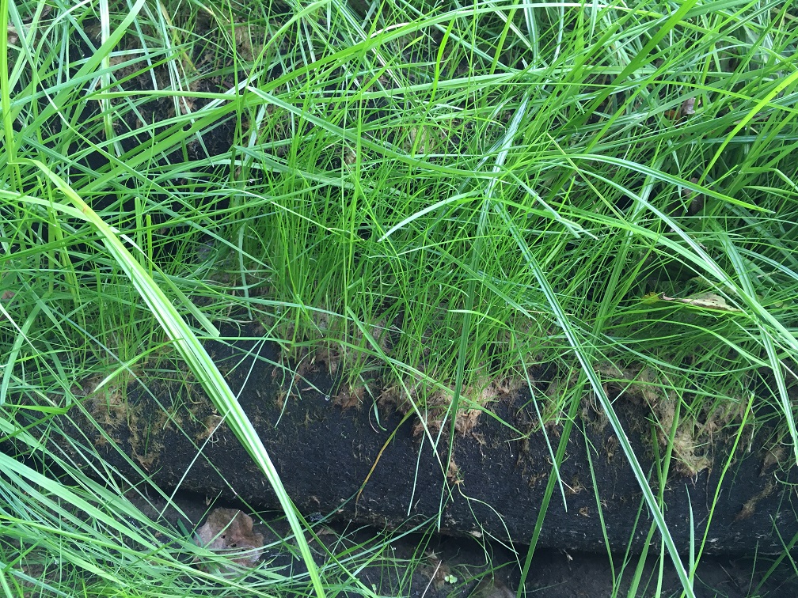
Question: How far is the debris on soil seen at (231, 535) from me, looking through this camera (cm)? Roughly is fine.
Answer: The depth is 57 cm.

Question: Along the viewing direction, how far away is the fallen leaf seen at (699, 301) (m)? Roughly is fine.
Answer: About 0.49 m.

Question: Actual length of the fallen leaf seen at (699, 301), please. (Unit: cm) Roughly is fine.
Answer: Around 6 cm long.

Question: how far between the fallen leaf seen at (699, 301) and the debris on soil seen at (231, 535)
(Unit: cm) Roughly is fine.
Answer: I get 37 cm.

